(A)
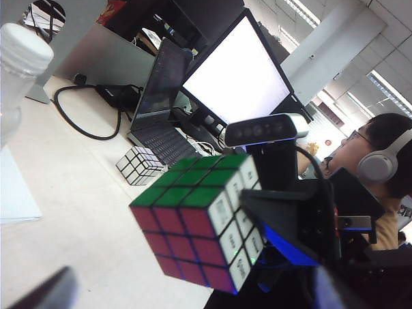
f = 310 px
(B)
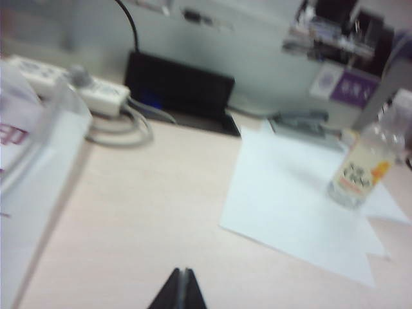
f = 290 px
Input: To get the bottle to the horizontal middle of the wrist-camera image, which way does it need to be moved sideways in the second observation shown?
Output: left
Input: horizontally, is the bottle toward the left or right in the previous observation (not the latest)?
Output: left
